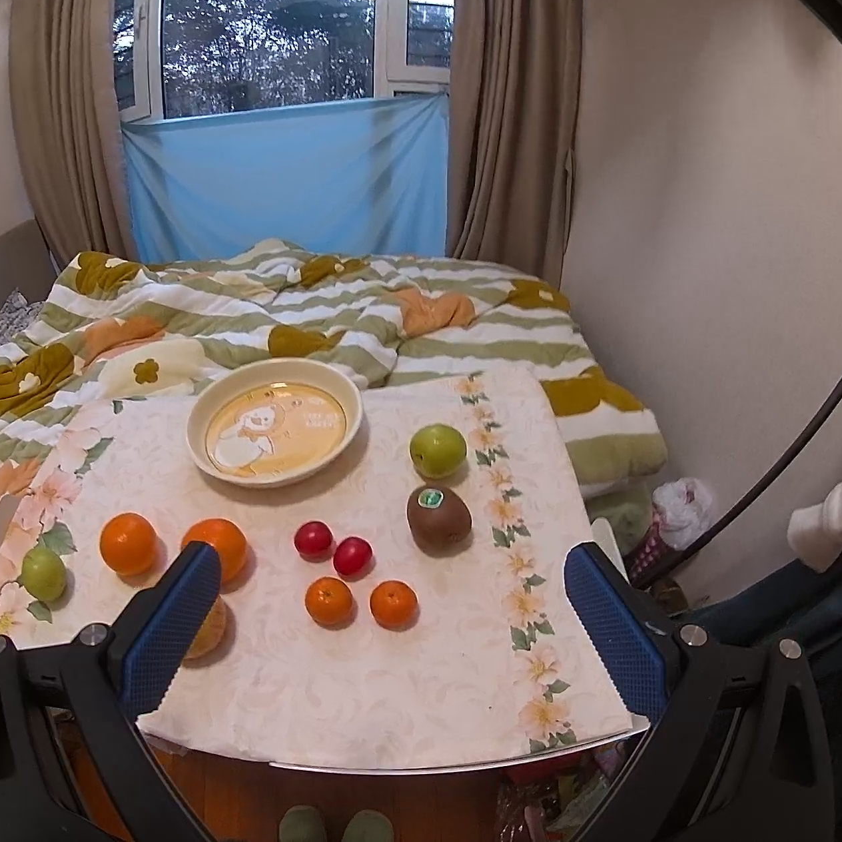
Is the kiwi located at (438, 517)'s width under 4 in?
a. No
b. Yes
b

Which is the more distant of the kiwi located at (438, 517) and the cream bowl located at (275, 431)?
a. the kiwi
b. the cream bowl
b

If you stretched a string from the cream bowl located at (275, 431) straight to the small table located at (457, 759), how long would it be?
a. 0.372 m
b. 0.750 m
a

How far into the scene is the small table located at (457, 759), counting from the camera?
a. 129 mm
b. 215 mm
b

